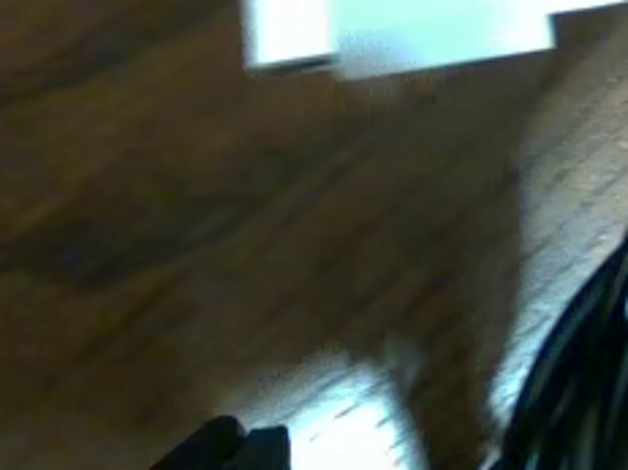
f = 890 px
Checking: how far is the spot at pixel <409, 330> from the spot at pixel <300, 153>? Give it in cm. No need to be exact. 3 centimetres
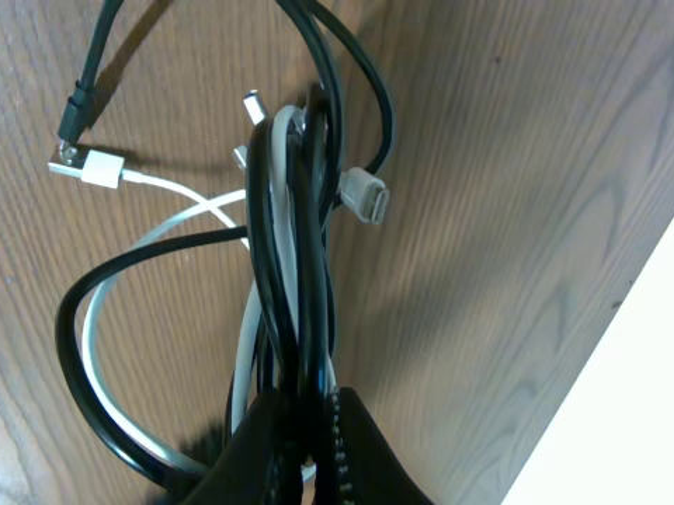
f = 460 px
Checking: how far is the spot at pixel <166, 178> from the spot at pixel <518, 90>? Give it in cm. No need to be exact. 19 centimetres
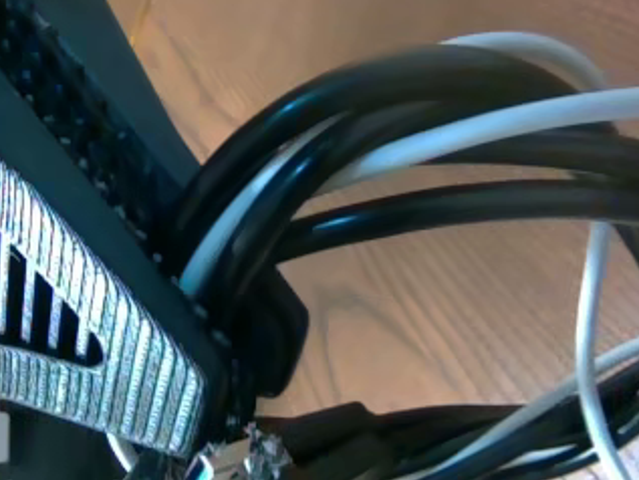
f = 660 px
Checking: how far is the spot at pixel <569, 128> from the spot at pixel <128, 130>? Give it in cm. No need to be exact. 5 centimetres
